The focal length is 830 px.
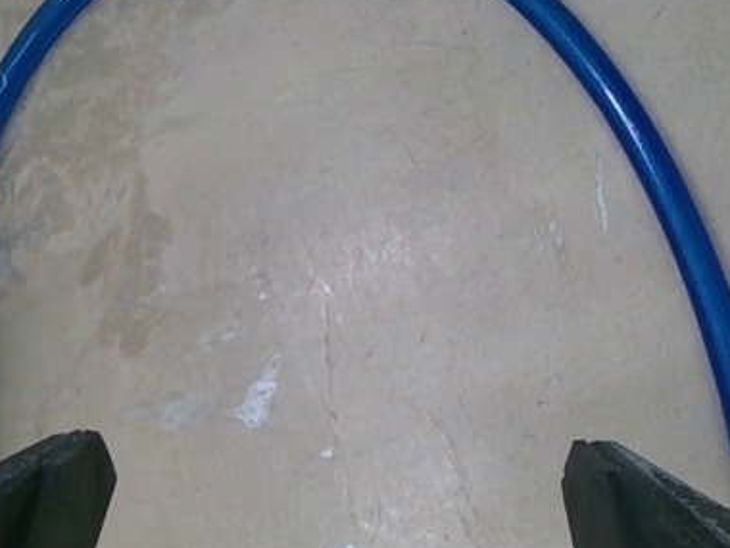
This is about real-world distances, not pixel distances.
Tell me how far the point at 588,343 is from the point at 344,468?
0.096 meters

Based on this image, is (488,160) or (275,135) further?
(275,135)

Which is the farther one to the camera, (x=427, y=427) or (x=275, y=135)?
(x=275, y=135)

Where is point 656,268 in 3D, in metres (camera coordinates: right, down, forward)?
(0.093, -0.002, 0.263)

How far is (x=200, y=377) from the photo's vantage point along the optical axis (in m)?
0.320

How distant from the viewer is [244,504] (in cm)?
30.4

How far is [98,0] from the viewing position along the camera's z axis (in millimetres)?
371

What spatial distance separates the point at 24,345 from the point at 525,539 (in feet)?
0.741

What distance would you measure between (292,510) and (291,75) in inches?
6.52

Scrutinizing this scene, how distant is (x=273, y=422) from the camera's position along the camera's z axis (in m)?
0.305

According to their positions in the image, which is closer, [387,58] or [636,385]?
[636,385]

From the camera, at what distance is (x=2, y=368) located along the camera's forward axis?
14.11 inches

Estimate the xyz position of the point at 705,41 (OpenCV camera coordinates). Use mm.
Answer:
(111, -75, 269)

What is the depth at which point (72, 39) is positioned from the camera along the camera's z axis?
0.373 metres

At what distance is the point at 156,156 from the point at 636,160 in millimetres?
191

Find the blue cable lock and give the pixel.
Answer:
[627, 120]

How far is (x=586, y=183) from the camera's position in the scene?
0.276m

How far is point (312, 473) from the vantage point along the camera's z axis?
0.296 m
